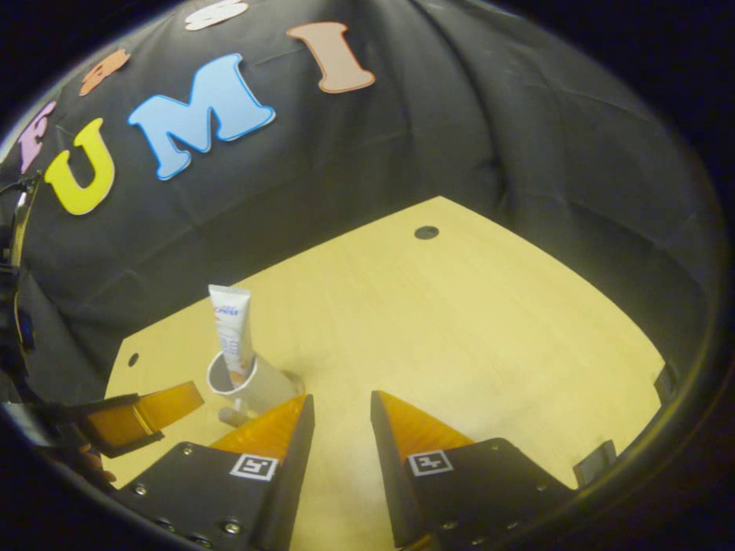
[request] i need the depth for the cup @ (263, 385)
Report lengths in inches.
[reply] About 10 in.
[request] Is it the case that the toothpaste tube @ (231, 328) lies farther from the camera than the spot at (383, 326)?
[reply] no
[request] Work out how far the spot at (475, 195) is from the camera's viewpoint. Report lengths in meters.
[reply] It's about 0.68 m away.
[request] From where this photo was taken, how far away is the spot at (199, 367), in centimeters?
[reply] About 38 cm.
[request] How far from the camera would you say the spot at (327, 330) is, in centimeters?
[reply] Estimated at 40 cm.
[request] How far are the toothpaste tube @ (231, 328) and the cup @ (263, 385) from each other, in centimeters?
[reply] Just about 9 cm.
